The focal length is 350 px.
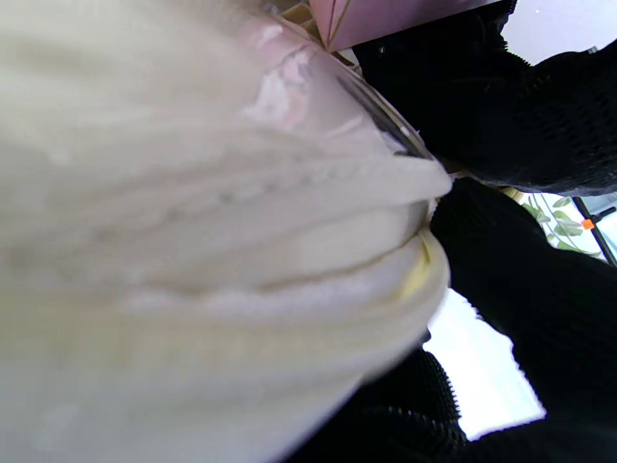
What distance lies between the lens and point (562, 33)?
468 millimetres

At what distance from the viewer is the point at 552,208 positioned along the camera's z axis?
902 mm

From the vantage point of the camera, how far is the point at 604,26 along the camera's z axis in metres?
0.486

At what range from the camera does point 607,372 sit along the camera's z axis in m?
0.055

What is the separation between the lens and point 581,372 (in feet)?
0.186
